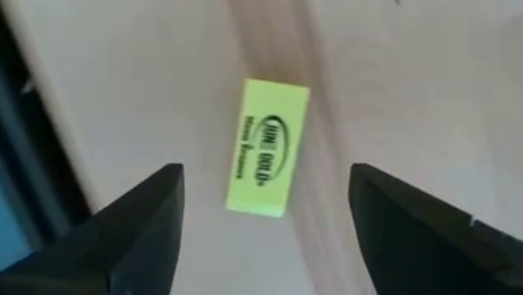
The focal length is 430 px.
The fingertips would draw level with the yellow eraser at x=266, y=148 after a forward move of 4.3 cm.
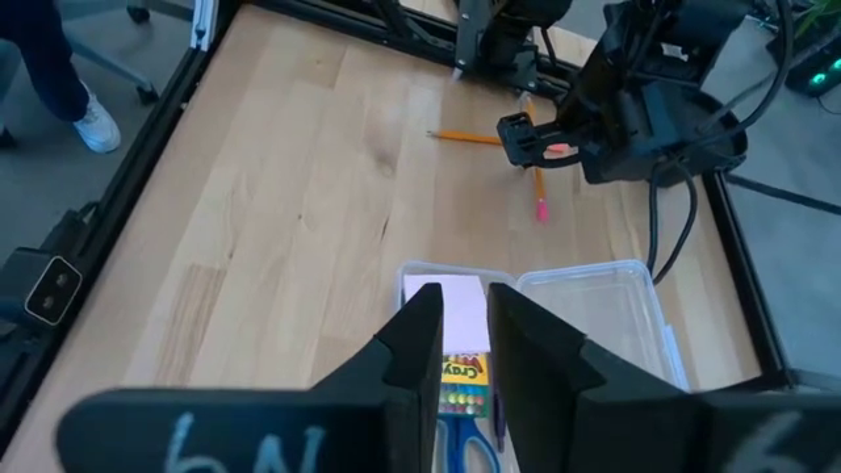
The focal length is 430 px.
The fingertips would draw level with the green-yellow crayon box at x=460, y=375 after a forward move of 20.2 cm.
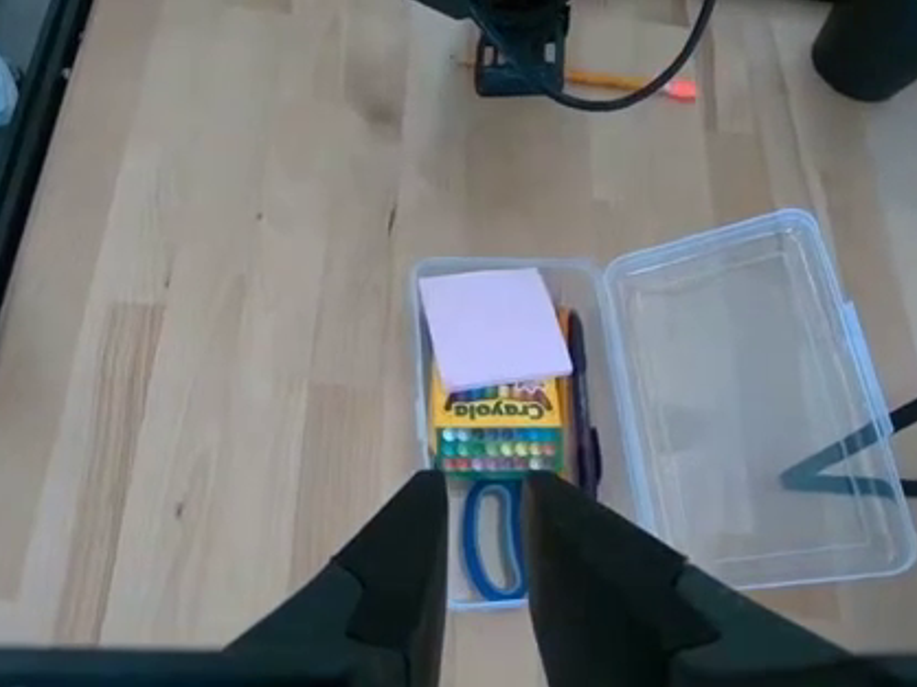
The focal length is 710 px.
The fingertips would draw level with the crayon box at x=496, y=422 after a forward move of 27.4 cm.
